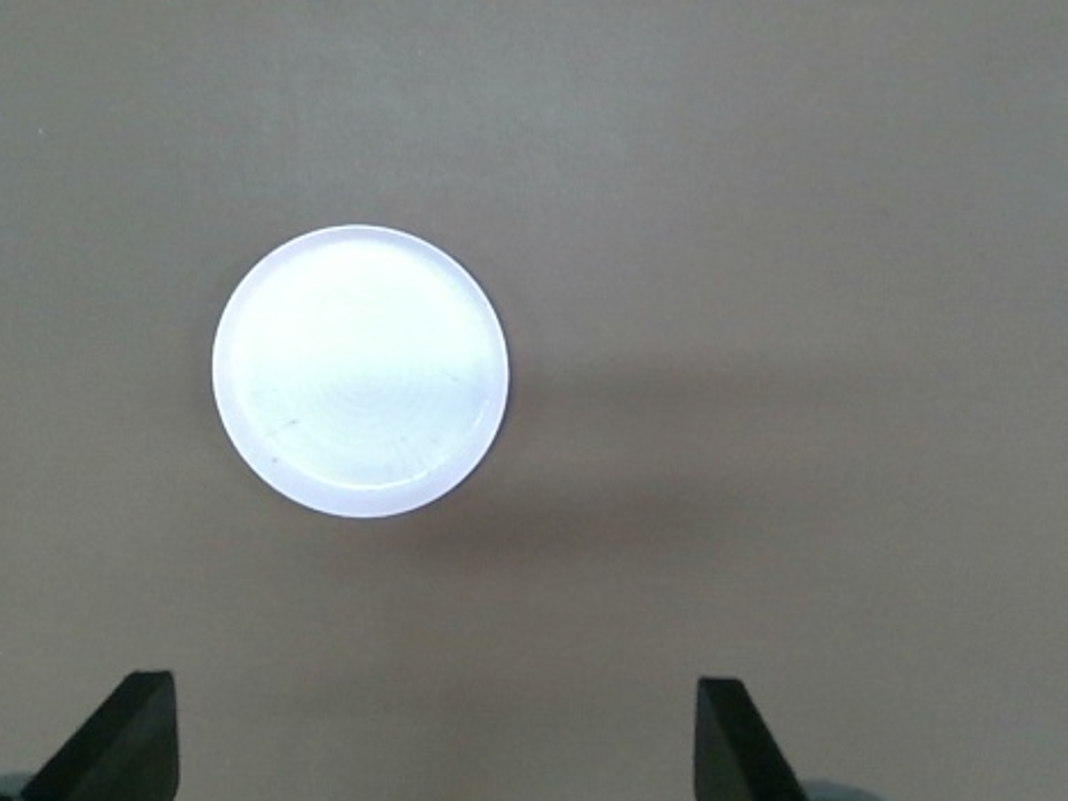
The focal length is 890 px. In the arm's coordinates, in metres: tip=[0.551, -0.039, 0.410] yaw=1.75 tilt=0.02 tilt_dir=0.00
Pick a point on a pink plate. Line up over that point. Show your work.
Pink plate: pixel (362, 376)
Where the gripper would land: (481, 386)
Offset right in the picture ≈ -0.074 m
Offset up in the picture ≈ 0.006 m
Picture right, in the arm's axes = (cos(yaw), sin(yaw)) = (cos(1.75), sin(1.75)) = (-0.178, 0.984)
Picture up, in the arm's axes = (-sin(yaw), cos(yaw)) = (-0.984, -0.178)
Move = offset right · picture right + offset up · picture up = -0.074 · (-0.178, 0.984) + 0.006 · (-0.984, -0.178) = (0.007, -0.074) m
Target = tip + move = (0.551, -0.039) + (0.007, -0.074) = (0.558, -0.113) m
Length of the move = √(0.007² + (-0.074)²) = 0.074 m
Lined up already (within 0.02 m)? 0.074 ≥ 0.02, so no
